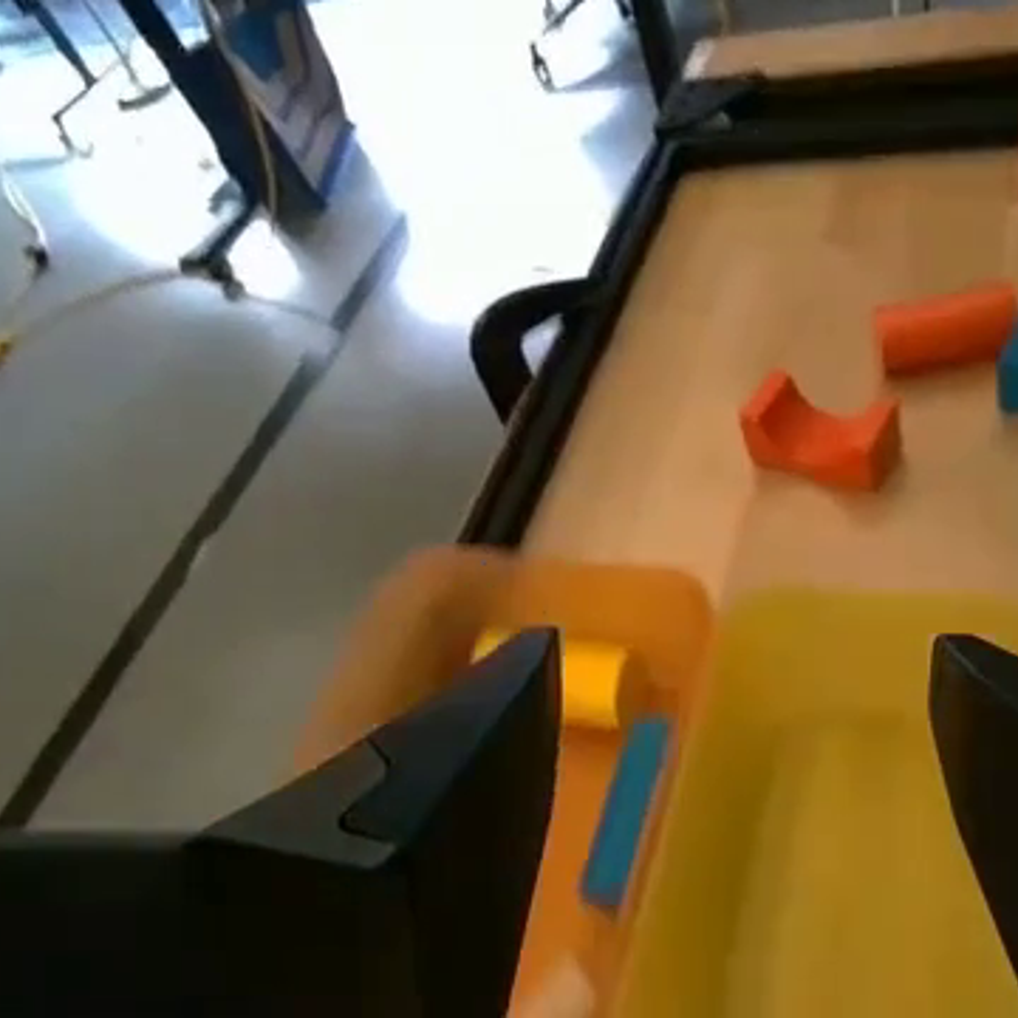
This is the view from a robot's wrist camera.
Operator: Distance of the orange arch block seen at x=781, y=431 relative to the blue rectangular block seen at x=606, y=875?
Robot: 19.9cm
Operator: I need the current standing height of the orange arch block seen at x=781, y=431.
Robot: 3.0cm
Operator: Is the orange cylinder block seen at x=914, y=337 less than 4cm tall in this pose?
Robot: yes
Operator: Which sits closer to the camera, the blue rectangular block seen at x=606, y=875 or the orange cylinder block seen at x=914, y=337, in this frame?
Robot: the blue rectangular block
